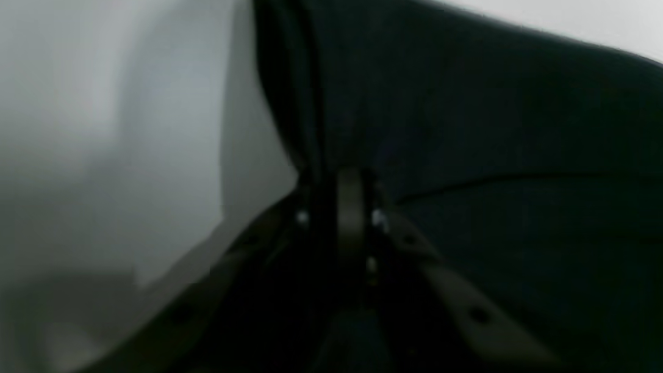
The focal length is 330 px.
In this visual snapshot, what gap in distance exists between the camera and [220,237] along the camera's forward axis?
15.4cm

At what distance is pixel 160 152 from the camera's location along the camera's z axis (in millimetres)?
151

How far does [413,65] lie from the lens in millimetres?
150

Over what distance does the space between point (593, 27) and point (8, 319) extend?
1.053 ft

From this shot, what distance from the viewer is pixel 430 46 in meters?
0.152

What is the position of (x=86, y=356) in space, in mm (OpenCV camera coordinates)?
(-108, 75, 144)

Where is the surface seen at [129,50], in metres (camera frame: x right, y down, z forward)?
(-0.091, -0.061, 0.150)

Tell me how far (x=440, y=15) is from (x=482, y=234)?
104 mm

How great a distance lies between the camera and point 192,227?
153 mm

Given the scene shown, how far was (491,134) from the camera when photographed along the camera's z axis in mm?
156

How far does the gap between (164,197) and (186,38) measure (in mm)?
73

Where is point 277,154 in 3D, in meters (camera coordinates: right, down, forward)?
(-0.026, -0.015, 0.158)

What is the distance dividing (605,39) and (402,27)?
4.70 inches

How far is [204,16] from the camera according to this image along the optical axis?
0.506 feet

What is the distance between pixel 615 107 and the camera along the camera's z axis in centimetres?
16.6

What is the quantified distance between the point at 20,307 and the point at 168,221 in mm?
72

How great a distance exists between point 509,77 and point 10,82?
22.5cm

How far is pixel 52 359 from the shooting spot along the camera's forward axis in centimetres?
14.2
